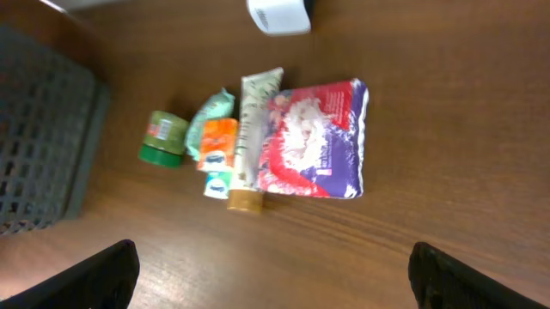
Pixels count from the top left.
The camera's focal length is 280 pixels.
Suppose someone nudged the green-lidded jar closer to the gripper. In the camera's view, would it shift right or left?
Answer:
Right.
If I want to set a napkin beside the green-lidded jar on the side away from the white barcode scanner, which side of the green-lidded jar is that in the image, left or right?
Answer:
Left.
